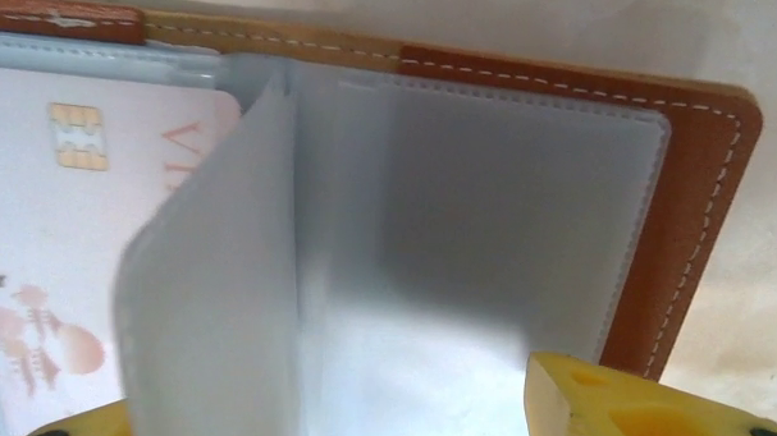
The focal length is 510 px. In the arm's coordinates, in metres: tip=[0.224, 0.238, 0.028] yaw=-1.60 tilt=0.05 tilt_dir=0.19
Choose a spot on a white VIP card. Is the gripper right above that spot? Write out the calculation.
White VIP card: pixel (92, 150)
Spot straight below the gripper: (410, 340)
Offset right in the image ≈ -0.055 m
Offset up in the image ≈ 0.041 m
Image right, in the arm's axes = (cos(yaw), sin(yaw)) = (cos(-1.60), sin(-1.60)) = (-0.029, -1.000)
Image up, in the arm's axes = (-sin(yaw), cos(yaw)) = (1.000, -0.029)
Move = offset right * image right + offset up * image up = -0.055 * (-0.029, -1.000) + 0.041 * (1.000, -0.029) = (0.043, 0.054) m
Goal = tip + move = (0.224, 0.238) + (0.043, 0.054) = (0.267, 0.292) m
Distance to move = sqrt(0.043^2 + 0.054^2) = 0.069 m
Lined up (within 0.02 m)? 0.069 >= 0.02, so no
